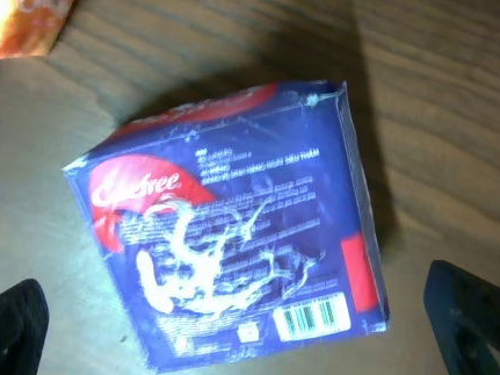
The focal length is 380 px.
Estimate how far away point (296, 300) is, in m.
0.167
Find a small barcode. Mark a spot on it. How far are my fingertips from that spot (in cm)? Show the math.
Where the fingertips would meet: at (223, 302), depth ≈ 9.5 cm
Small barcode: at (313, 318), depth ≈ 17.0 cm
Forward = object depth − fingertip depth = 17.0 − 9.5 = 7.5 cm
Right of the fingertips ≈ 4.1 cm
Down from the fingertips ≈ 3.5 cm
Straight-line distance = √(forward² + right² + down²) = √(7.5² + 4.1² + 3.5²) = 9.2 cm
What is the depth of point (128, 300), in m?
0.173
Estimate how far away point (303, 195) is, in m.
0.154
